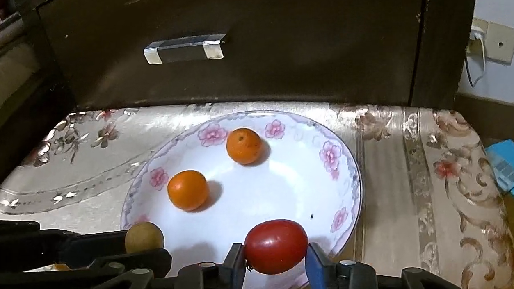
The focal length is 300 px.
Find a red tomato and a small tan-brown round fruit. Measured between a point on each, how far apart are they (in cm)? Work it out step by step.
Red tomato: at (275, 244), depth: about 13.3 cm
Small tan-brown round fruit: at (143, 237), depth: about 16.5 cm
Offset across the image: about 7.8 cm
Depth offset = 16.5 - 13.3 = 3.2 cm
Total distance = sqrt(offset across the image^2 + depth offset^2) = sqrt(7.8^2 + 3.2^2) = 8.4 cm
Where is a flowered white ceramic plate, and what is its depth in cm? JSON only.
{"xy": [307, 181], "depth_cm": 24.0}
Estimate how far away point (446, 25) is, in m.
0.21
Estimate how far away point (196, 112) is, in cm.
32.6
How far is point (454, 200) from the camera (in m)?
0.21
